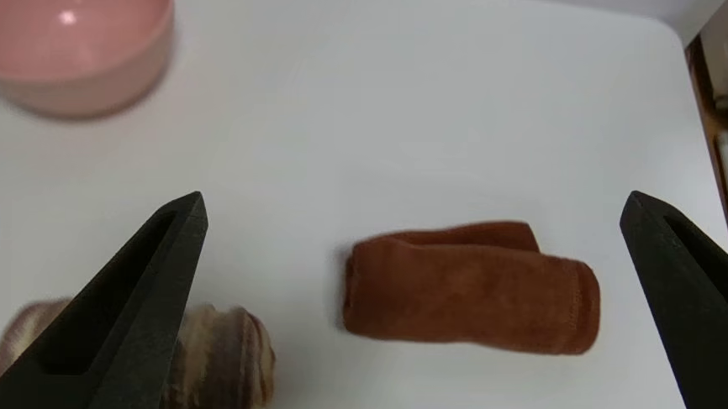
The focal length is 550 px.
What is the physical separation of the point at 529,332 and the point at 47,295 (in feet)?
0.988

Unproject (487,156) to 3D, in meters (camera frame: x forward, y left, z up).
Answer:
(0.439, -0.099, 0.038)

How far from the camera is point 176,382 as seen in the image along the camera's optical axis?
0.288 m

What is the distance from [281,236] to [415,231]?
0.095 metres

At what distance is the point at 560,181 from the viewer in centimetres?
43.3

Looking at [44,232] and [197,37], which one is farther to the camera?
[197,37]

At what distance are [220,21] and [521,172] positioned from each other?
0.945 feet

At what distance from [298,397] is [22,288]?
190 millimetres

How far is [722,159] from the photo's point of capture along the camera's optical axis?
4.512 feet

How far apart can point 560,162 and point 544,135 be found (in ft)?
0.091

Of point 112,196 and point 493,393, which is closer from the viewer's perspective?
point 493,393

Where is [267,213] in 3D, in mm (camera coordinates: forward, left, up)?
(390, 69, -7)

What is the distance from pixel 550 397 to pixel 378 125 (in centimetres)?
23.8

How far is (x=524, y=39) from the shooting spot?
1.686ft

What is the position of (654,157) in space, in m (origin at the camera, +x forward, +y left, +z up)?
(0.457, -0.243, 0.039)

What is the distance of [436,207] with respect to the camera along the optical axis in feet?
1.338

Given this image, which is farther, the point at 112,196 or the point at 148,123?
the point at 148,123

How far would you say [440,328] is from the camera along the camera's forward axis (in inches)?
12.30

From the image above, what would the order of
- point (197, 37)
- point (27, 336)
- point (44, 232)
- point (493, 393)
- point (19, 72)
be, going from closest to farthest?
point (27, 336) → point (493, 393) → point (44, 232) → point (19, 72) → point (197, 37)

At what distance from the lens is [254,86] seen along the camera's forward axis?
44.9 cm

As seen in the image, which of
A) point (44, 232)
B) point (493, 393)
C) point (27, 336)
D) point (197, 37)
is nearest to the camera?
point (27, 336)

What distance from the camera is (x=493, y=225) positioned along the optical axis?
0.386 meters

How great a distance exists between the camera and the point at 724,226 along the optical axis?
1.403 ft
